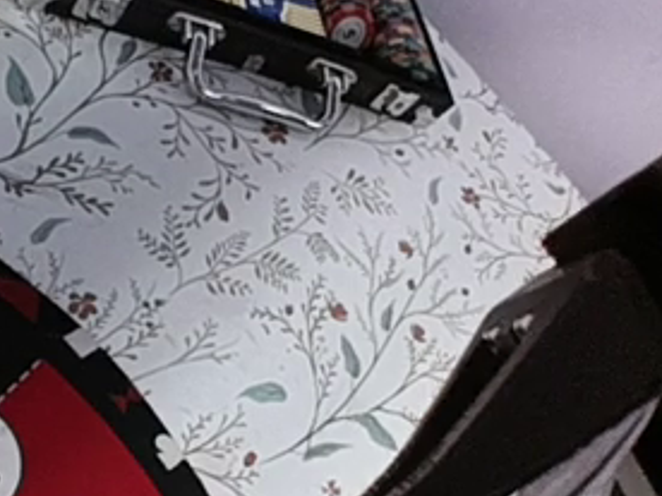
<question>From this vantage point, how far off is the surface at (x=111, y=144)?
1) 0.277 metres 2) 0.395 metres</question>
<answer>2) 0.395 metres</answer>
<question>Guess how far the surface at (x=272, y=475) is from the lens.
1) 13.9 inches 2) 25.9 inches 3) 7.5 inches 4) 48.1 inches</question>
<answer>1) 13.9 inches</answer>
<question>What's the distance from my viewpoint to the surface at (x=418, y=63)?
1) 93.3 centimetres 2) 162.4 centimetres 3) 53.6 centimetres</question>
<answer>3) 53.6 centimetres</answer>
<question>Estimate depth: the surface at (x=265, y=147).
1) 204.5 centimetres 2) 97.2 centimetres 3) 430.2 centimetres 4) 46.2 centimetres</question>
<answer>4) 46.2 centimetres</answer>
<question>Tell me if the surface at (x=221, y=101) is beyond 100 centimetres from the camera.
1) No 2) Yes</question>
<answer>1) No</answer>
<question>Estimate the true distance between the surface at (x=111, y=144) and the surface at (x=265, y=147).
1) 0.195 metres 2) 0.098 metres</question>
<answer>2) 0.098 metres</answer>
